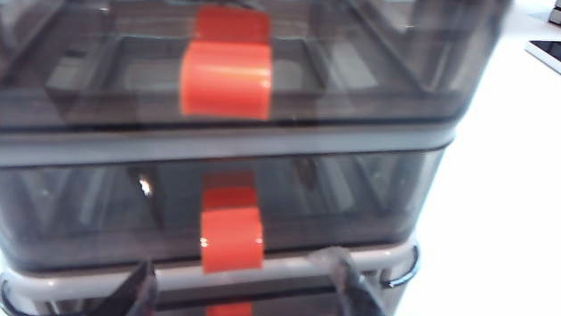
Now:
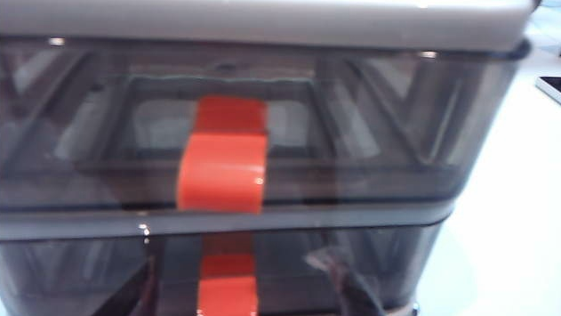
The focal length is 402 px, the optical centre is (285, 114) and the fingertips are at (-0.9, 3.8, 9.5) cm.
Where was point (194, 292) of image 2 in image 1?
[196, 226]
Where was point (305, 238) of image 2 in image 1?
[305, 170]
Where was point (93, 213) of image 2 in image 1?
[93, 135]
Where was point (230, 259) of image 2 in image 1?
[231, 189]
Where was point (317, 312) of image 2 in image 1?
[317, 248]
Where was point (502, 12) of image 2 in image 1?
out of view
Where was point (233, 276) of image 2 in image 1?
[236, 208]
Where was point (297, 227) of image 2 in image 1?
[298, 152]
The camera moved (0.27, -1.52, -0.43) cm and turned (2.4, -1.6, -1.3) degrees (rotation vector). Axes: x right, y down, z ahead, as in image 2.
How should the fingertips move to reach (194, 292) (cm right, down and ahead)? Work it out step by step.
Match in image 1: (196, 226)
Lens distortion: small
Without the rotation = (196, 226) rotated by (-2.4, 1.6, 1.3) degrees = (204, 242)
Disparity in y = 242 - 292 = -50 px
Pixels from centre = 242 - 114 = 128 px
Depth = (focal length · move down - pixels from centre · move ahead) / disparity = (402 · (-1.52) - 128 · (-0.43)) / (-50) = (-611.04 - (-55.04)) / (-50) = -556 / (-50) = 11.1 cm
Right of the camera = (x - centre x) · depth / focal length = (194 - 285) · 11.1 / 402 = -2.5 cm
Down from the camera = (y - centre y) · depth / focal length = (292 - 114) · 11.1 / 402 = 4.9 cm
Offset = (right, down, depth) - fingertips = (-2.5, 4.9, 11.1) - (-0.9, 3.8, 9.5) = (-1.6, 1.1, 1.6) cm
Between the fingers? maybe
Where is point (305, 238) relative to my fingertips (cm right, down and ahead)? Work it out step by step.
Match in image 1: (305, 170)
Lens distortion: small
Without the rotation = (305, 170) rotated by (-2.4, 1.6, 1.3) degrees = (315, 188)
Disparity in y = 188 - 238 = -50 px
Pixels from centre = 188 - 114 = 74 px
Depth = (focal length · move down - pixels from centre · move ahead) / disparity = (402 · (-1.52) - 74 · (-0.43)) / (-50) = (-611.04 - (-31.82)) / (-50) = -579.22 / (-50) = 11.6 cm
Right of the camera = (x - centre x) · depth / focal length = (305 - 285) · 11.6 / 402 = 0.6 cm
Down from the camera = (y - centre y) · depth / focal length = (238 - 114) · 11.6 / 402 = 3.6 cm
Offset = (right, down, depth) - fingertips = (0.6, 3.6, 11.6) - (-0.9, 3.8, 9.5) = (1.5, -0.2, 2.1) cm
Between the fingers? no
